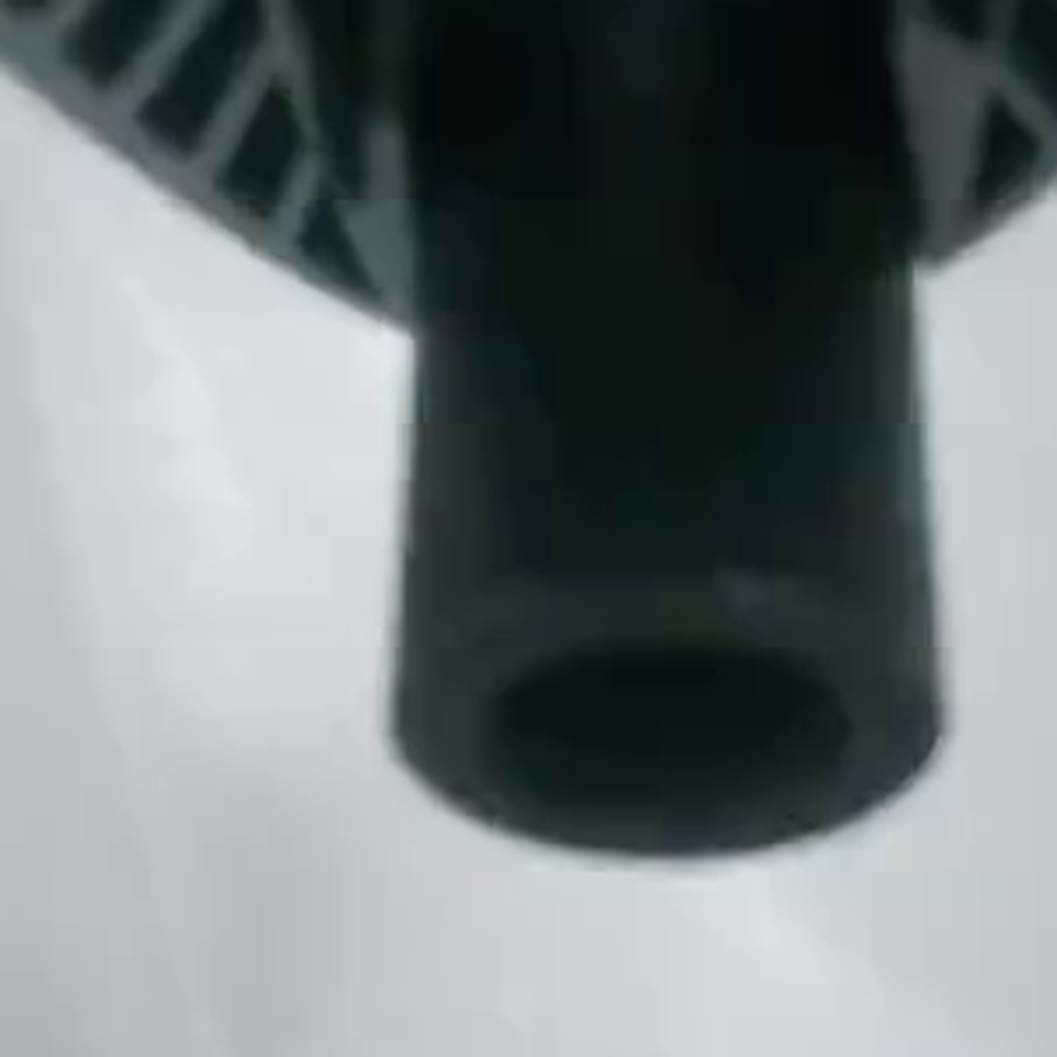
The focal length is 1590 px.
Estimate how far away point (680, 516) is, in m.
0.102
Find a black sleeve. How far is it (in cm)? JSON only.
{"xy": [666, 537], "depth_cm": 10.2}
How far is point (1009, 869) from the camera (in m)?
0.200
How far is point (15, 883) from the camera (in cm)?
20.9
